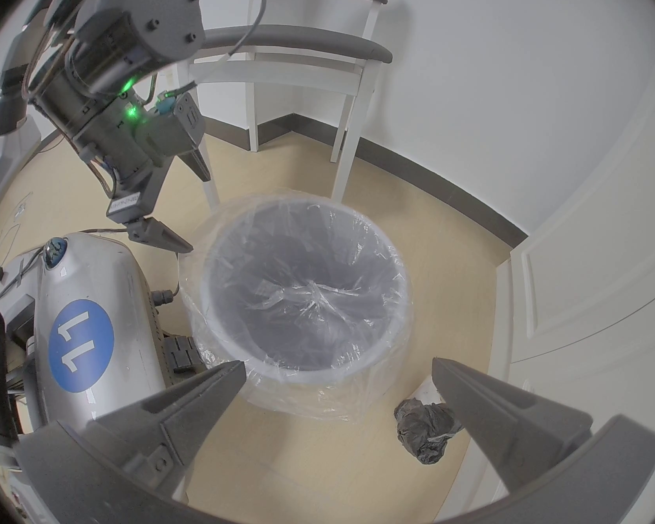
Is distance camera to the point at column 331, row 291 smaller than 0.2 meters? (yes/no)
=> No
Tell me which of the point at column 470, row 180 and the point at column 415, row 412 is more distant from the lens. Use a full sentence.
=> Comparing how far the point at column 470, row 180 and the point at column 415, row 412 are from the camera, the farther is the point at column 470, row 180.
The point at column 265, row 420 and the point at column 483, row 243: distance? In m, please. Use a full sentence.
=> Measured point to point, the point at column 265, row 420 and the point at column 483, row 243 are 0.902 meters apart.
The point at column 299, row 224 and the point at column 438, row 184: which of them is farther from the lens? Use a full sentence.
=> Of the point at column 299, row 224 and the point at column 438, row 184, the one sitting further away is the point at column 438, row 184.
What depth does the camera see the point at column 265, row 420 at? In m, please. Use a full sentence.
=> The distance between the lens and the point at column 265, row 420 is 0.307 meters.
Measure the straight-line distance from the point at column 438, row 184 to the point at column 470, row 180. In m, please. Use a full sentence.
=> distance from the point at column 438, row 184 to the point at column 470, row 180 is roughly 0.132 meters
